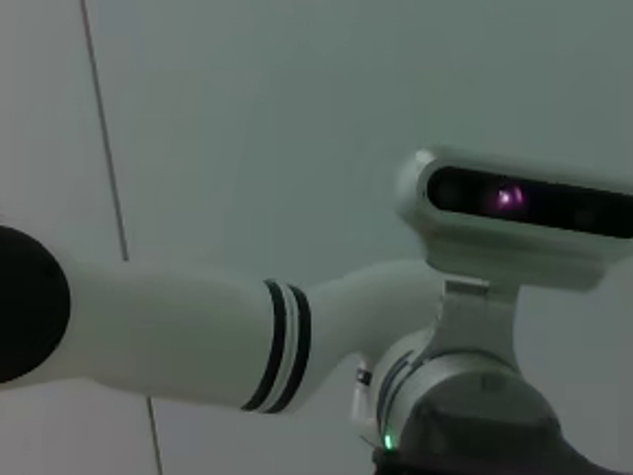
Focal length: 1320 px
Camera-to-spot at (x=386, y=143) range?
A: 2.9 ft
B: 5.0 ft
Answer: B
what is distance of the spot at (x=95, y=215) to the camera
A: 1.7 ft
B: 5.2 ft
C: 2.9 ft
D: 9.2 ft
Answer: B
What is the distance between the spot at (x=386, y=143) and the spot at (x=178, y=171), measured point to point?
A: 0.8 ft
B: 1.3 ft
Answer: A
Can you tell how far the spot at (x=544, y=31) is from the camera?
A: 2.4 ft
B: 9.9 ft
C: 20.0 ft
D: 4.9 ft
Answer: D
